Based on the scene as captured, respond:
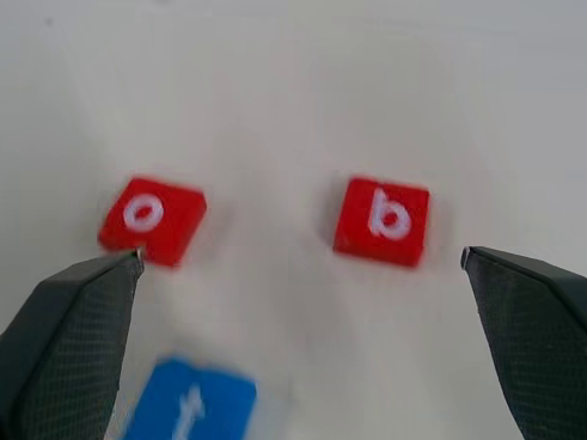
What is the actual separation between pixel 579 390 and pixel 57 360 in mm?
73

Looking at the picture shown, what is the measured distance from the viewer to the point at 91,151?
0.196 m

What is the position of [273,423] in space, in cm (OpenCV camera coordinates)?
(-0.6, 5.8, 13.3)

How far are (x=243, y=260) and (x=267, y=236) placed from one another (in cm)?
1.2

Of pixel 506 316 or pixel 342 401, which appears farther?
pixel 342 401

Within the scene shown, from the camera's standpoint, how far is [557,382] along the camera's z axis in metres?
0.071

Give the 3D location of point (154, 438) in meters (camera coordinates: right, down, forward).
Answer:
(-0.035, 0.055, 0.117)

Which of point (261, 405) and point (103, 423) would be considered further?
point (261, 405)

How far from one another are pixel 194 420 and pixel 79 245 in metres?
0.086

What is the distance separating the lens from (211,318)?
0.501ft

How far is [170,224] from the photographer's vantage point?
0.160 m

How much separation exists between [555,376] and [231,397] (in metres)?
0.081

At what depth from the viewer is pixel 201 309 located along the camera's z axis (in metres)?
0.155

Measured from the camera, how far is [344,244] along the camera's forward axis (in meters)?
0.159

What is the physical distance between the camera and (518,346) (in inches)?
3.26

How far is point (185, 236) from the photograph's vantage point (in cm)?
15.9

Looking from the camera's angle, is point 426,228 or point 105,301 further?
point 426,228

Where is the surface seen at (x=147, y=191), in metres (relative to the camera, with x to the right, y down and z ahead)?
(-0.052, -0.010, 0.167)

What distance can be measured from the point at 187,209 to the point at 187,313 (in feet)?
0.117

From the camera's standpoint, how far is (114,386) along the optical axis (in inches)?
3.44

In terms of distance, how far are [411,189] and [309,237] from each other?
4.0 centimetres
